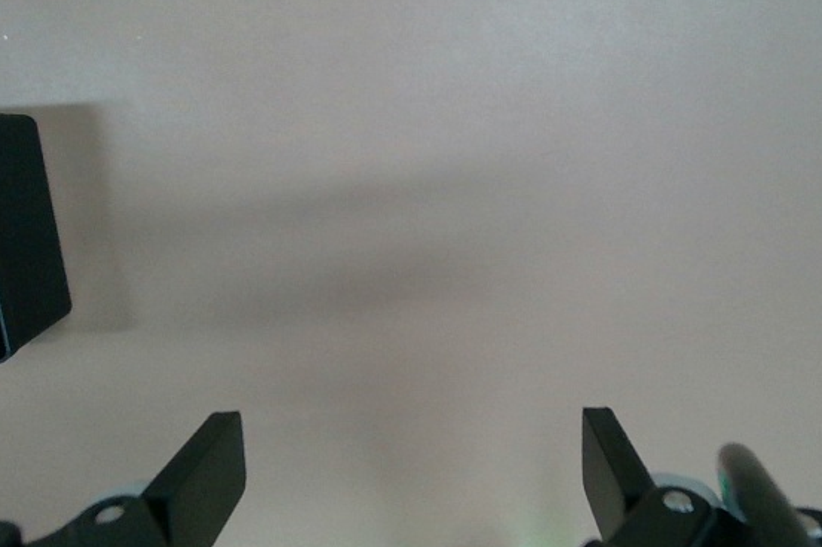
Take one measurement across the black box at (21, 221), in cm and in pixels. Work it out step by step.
Actual size ~ 22.9 cm
Endpoints: (21, 115), (21, 345)
Size in pixels = 345 - 115 = 230 px
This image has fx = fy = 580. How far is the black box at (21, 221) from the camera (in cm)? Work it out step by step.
Distance from the camera = focal length * actual size / size in pixels = 580 * 22.9 / 230 = 57.7 cm
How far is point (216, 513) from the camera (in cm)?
13.2
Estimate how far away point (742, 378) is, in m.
0.62
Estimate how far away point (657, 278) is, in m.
0.60
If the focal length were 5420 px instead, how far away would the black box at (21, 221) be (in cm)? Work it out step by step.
Distance from the camera = focal length * actual size / size in pixels = 5420 * 22.9 / 230 = 539.6 cm
